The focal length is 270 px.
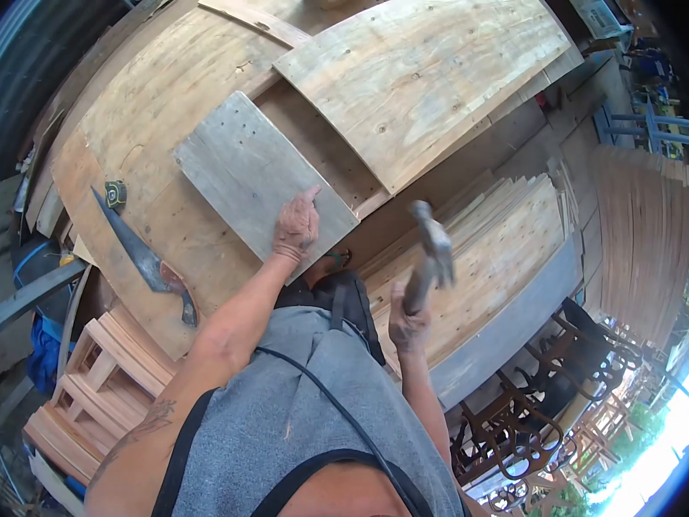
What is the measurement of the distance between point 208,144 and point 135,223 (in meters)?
0.30

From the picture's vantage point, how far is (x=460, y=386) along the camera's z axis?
48.13 inches

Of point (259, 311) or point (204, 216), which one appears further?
point (204, 216)

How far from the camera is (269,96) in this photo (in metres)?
0.52

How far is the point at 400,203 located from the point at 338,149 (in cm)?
87.6

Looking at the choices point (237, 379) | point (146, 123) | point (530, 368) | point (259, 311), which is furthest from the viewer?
point (530, 368)

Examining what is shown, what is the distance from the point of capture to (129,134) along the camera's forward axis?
45.7cm

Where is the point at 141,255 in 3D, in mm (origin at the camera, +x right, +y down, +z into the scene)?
(-517, -10, 534)

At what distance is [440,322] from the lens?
3.595 feet

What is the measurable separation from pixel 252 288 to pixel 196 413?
238 mm

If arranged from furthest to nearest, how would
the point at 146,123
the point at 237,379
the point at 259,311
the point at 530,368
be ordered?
the point at 530,368, the point at 146,123, the point at 259,311, the point at 237,379

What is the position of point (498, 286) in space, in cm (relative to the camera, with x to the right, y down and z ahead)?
(74.4, 13.0, 111.6)

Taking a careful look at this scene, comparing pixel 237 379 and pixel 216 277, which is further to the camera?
pixel 216 277

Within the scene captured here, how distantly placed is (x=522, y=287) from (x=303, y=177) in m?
1.25

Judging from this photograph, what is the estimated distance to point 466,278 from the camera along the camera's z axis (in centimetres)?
107.8

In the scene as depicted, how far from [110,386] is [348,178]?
1.11 m

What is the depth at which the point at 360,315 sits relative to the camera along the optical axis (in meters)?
0.64

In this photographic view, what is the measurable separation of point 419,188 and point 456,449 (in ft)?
7.67

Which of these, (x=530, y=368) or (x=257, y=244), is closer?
(x=257, y=244)

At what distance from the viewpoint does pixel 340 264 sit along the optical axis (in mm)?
1341

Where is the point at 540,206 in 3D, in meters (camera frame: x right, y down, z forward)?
(0.994, -0.261, 1.045)

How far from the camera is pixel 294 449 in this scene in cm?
17.4

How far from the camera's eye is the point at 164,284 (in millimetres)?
557
